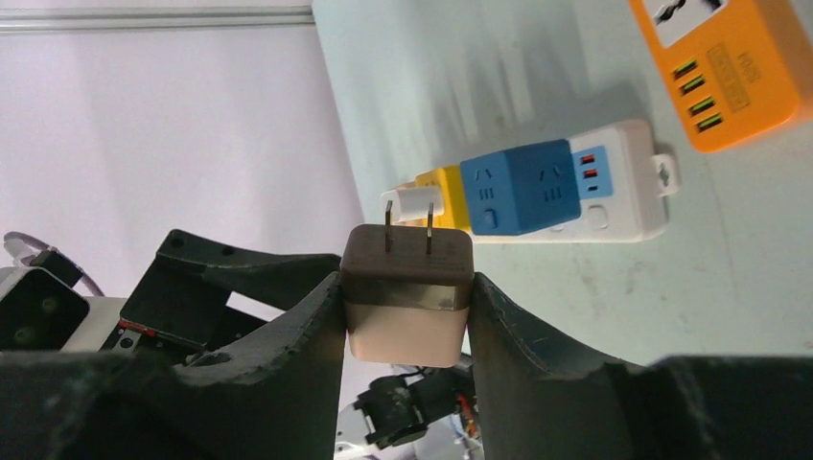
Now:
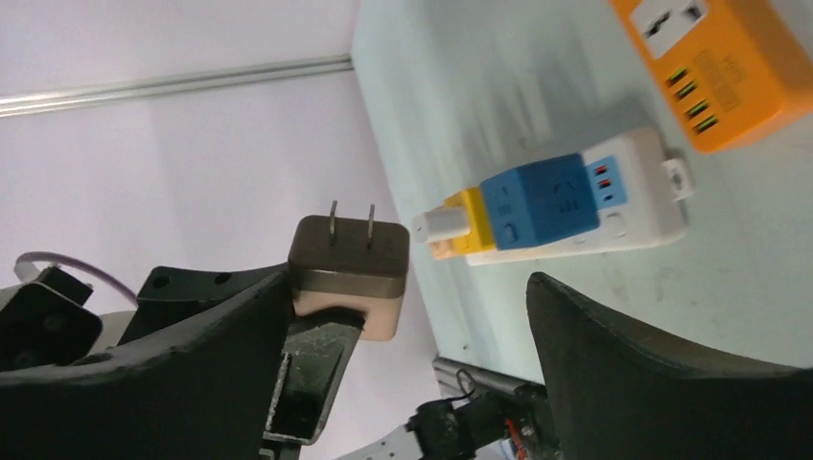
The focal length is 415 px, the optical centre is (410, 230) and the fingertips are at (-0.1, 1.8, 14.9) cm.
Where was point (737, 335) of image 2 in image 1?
[703, 331]
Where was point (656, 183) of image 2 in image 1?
[644, 178]
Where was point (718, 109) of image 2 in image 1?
[725, 108]
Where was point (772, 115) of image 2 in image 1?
[782, 121]
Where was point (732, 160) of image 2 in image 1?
[724, 160]
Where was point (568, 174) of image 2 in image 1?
[554, 161]
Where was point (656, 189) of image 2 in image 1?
[643, 183]
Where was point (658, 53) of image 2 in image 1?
[667, 41]
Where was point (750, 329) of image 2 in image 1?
[717, 326]
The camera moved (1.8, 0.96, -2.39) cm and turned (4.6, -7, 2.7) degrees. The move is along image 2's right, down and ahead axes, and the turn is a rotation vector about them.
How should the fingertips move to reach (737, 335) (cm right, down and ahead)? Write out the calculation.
Same point in image 1: (703, 331)
Lens distortion: small
Corrected for the turn = (703, 331) rotated by (-4.6, 7, -2.7) degrees = (801, 363)
Disparity in x = 801 - 737 = 64 px
Pixels from centre = 801 - 410 = 391 px
Depth = (focal length × move right - pixels from centre × move ahead) / disparity = (415 × 1.8 - 391 × (-2.39)) / 64 = (747 - (-934.49)) / 64 = 1681.49 / 64 = 26.3 cm
Right of the camera ≈ 21.1 cm
Down from the camera ≈ 6.8 cm
From the fingertips = (right, down, depth) - fingertips = (21.1, 6.8, 26.3) - (-0.1, 1.8, 14.9) = (21.2, 5.0, 11.4) cm
Between the fingers? no
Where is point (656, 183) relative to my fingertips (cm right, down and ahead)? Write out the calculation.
Same point in image 1: (644, 178)
Lens distortion: small
Corrected for the turn = (644, 178) rotated by (-4.6, 7, -2.7) degrees = (712, 196)
Disparity in x = 712 - 656 = 56 px
Pixels from centre = 712 - 410 = 302 px
Depth = (focal length × move right - pixels from centre × move ahead) / disparity = (415 × 1.8 - 302 × (-2.39)) / 56 = (747 - (-721.78)) / 56 = 1468.78 / 56 = 26.2 cm
Right of the camera ≈ 15.7 cm
Down from the camera ≈ -3.0 cm
From the fingertips = (right, down, depth) - fingertips = (15.7, -3.0, 26.2) - (-0.1, 1.8, 14.9) = (15.8, -4.8, 11.3) cm
Between the fingers? no
